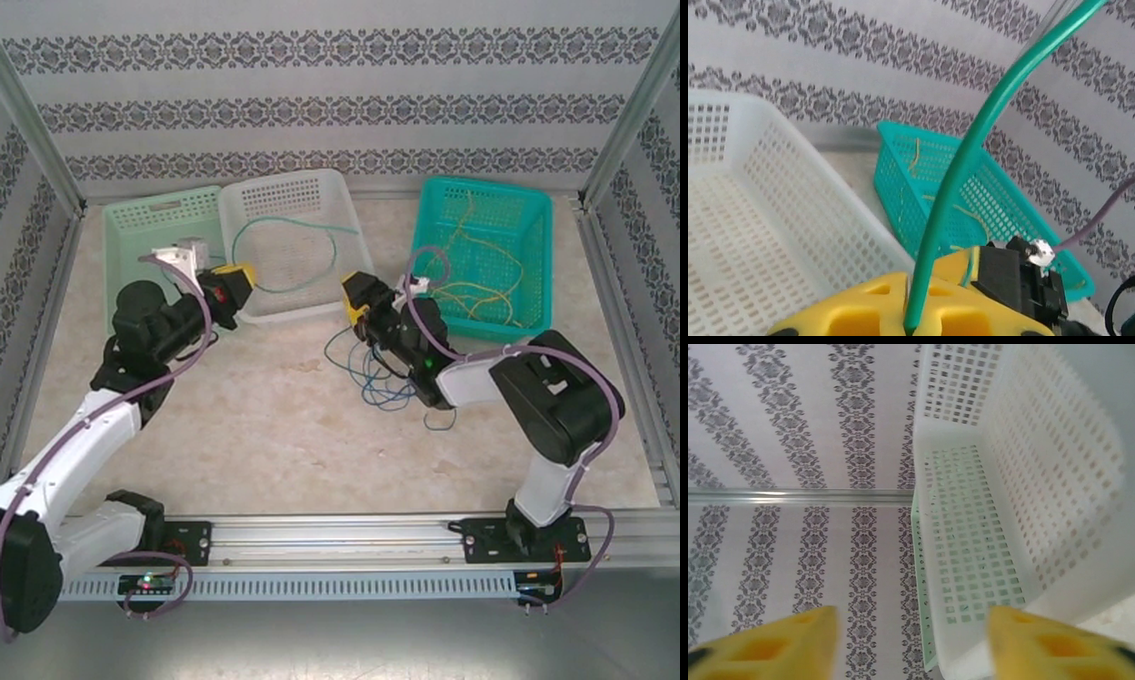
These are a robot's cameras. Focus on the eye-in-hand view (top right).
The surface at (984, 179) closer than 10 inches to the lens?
No
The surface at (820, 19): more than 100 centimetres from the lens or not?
No
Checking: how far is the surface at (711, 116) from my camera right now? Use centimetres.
43.0 centimetres
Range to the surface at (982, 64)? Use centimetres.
79.0 centimetres
